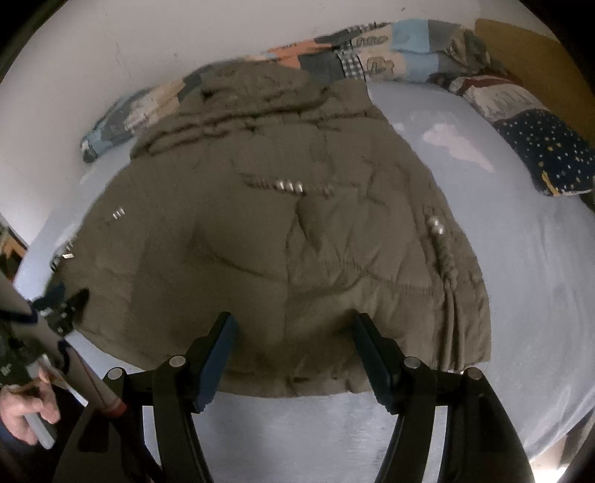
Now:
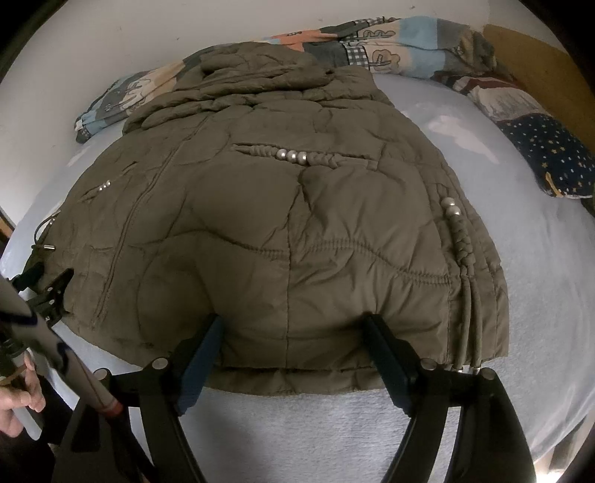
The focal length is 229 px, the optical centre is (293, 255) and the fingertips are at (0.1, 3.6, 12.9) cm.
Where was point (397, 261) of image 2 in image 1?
[383, 276]
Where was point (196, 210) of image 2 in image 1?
[205, 238]
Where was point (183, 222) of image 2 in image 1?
[195, 249]
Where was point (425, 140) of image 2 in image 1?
[415, 159]
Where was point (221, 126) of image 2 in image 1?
[224, 156]
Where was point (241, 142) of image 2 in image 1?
[244, 173]
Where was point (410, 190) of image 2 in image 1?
[396, 213]
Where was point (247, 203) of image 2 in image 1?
[251, 233]
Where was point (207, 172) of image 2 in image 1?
[214, 202]
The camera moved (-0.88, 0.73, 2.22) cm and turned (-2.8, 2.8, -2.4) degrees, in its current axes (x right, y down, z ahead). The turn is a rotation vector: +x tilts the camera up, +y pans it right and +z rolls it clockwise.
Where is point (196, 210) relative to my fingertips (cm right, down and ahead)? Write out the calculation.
Match in image 1: (205, 238)
Lens distortion: too large to triangulate
Estimated depth ≈ 14.5 cm
Right of the camera ≈ -6.7 cm
Down from the camera ≈ -3.1 cm
Offset = (right, down, depth) - fingertips = (-6.7, -3.1, 14.5) - (0.1, 3.6, 12.9) = (-6.8, -6.7, 1.6) cm
Between the fingers? no
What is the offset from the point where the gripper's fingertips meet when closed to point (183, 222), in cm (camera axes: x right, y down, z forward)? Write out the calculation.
Match in image 1: (195, 249)
Lens distortion: too large to triangulate
Estimated depth ≈ 14.0 cm
Right of the camera ≈ -7.4 cm
Down from the camera ≈ -2.3 cm
Offset = (right, down, depth) - fingertips = (-7.4, -2.3, 14.0) - (0.1, 3.6, 12.9) = (-7.5, -5.9, 1.1) cm
Between the fingers? no
